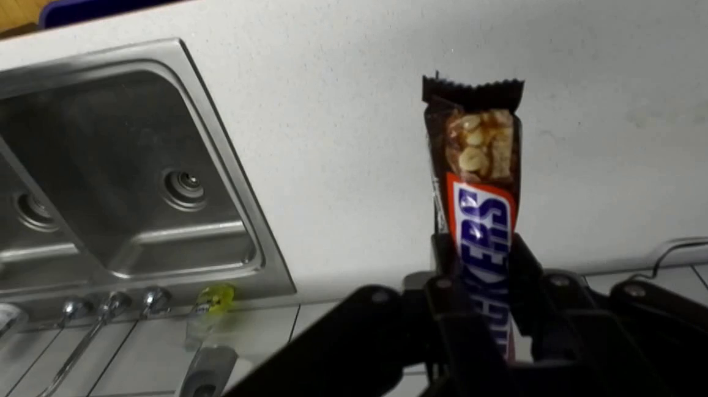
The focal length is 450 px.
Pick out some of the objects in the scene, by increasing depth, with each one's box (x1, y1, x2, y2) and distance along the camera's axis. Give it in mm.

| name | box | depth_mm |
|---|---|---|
| yellow dish soap bottle | [185, 284, 235, 351] | 941 |
| stainless steel sink | [0, 40, 294, 318] | 958 |

